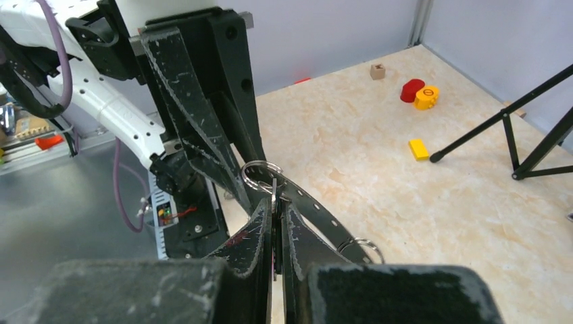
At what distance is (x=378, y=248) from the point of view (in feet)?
1.639

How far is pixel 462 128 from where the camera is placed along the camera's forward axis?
0.661 m

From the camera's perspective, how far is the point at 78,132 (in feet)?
2.398

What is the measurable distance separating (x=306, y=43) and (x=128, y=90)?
1.556 ft

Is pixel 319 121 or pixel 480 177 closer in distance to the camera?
pixel 480 177

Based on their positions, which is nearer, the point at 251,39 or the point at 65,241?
the point at 65,241

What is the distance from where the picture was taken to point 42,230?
22.92 inches

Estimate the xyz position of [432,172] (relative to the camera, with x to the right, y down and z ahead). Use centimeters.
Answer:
(29.8, 1.7, 59.6)

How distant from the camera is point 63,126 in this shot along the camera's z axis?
693 mm

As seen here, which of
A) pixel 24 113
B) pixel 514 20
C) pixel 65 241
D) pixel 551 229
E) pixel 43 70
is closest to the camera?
pixel 43 70

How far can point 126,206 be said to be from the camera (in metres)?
0.603

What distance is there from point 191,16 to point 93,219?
57.2 cm

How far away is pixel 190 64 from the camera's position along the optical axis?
17.1 cm

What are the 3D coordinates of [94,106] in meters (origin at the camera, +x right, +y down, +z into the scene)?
(-0.290, -0.086, 0.438)

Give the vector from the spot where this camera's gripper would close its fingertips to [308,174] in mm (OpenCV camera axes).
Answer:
(50, 2, 470)

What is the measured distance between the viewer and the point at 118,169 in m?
0.666

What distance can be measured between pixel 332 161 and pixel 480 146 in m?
0.321

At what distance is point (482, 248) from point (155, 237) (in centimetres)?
58.7

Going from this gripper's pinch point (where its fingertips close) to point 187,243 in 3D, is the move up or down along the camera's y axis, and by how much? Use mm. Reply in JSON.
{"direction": "down", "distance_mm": 126}

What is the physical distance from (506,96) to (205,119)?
817 mm

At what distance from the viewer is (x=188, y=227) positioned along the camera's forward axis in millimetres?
554

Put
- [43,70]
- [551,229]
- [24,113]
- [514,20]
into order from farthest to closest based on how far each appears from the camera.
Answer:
[24,113]
[514,20]
[551,229]
[43,70]

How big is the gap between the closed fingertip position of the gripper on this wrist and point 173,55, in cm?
10.4

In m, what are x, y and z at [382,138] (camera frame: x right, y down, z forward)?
(0.219, -0.059, 0.665)

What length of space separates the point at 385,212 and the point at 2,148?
944mm

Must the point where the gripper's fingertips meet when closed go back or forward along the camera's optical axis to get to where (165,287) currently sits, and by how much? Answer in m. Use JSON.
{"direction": "back", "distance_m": 0.118}
